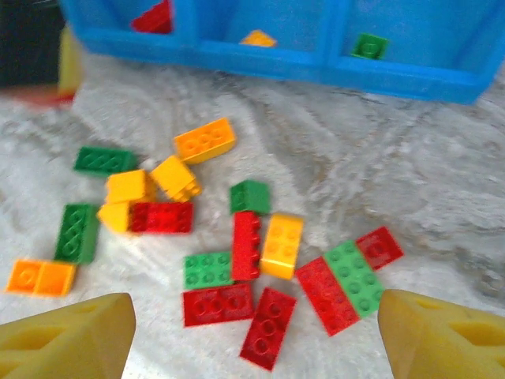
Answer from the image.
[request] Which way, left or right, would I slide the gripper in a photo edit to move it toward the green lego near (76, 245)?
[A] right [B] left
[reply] B
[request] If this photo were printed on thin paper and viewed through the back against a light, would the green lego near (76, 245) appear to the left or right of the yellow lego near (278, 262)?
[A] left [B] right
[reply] B
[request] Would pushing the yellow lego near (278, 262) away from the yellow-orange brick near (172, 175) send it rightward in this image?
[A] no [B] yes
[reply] B
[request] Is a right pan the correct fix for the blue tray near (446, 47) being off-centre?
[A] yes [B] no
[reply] A
